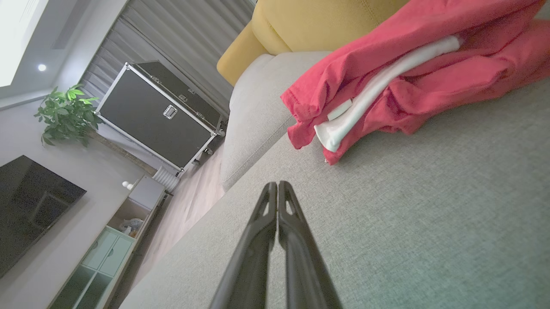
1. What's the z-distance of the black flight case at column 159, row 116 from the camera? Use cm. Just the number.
243.8
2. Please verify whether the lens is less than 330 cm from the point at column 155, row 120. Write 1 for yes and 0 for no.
1
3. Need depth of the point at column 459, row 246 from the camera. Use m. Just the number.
0.118
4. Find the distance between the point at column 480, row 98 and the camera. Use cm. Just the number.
14.5
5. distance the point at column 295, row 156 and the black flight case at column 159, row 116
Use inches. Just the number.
102.6
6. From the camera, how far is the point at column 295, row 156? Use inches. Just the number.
12.2
